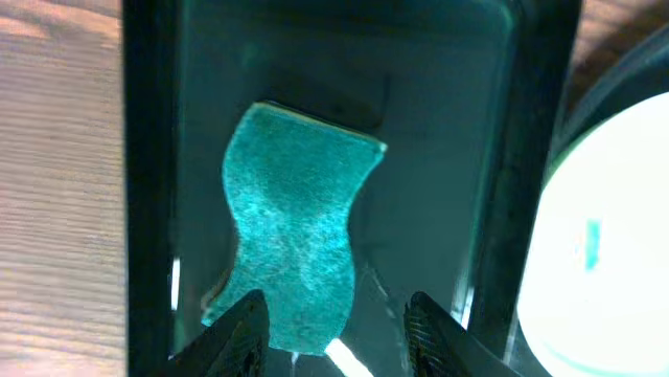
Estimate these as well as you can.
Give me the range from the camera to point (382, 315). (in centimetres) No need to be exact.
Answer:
about 21 centimetres
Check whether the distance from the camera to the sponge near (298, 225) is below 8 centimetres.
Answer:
no
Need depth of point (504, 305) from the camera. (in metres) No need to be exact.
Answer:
about 0.18 metres
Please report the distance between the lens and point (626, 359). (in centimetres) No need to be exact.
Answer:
about 22 centimetres
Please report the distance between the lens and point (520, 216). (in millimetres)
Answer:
about 173 millimetres
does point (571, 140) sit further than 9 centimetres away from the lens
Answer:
yes
